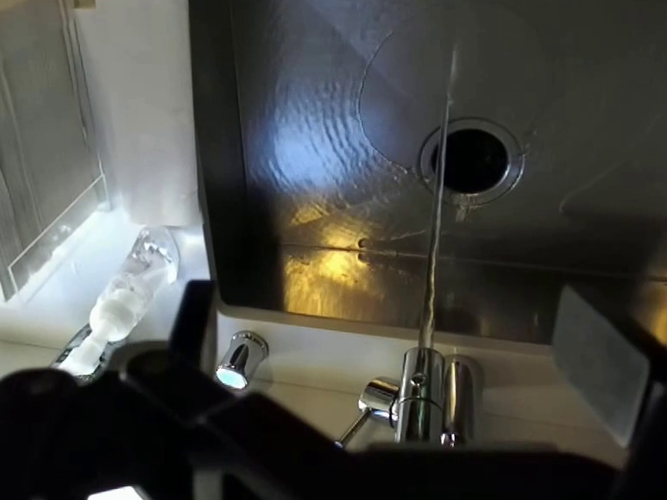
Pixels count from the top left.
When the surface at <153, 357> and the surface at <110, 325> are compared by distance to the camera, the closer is the surface at <153, 357>.
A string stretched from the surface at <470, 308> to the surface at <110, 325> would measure 42.0cm.
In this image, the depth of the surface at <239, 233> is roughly 81.8cm.
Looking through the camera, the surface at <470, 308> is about 78.0cm away.
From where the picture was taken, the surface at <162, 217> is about 64.2cm away.
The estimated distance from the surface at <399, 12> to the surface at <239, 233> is 33.1cm.
